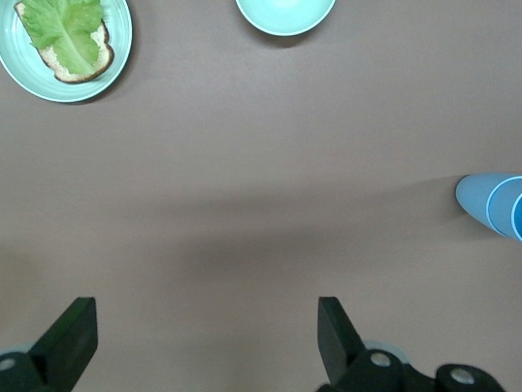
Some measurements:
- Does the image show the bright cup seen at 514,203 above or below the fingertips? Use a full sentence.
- In the image, the bright cup seen at 514,203 is above the fingertips.
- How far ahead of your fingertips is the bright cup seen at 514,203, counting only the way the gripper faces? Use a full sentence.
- The fingertips would draw even with the bright cup seen at 514,203 after a forward move of 25.3 cm.
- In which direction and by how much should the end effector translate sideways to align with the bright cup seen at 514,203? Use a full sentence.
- The lateral move that lines the hand up with the bright cup seen at 514,203 is 32.6 cm right.
